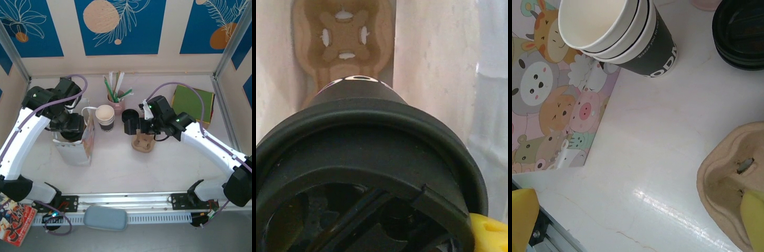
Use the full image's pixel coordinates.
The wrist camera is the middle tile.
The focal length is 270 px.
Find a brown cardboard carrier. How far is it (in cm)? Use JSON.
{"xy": [342, 30], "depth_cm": 33.1}
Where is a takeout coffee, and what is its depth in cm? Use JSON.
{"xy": [363, 173], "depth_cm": 6.4}
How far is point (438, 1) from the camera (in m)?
0.17
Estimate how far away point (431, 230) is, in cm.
7.3
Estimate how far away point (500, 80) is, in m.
0.11
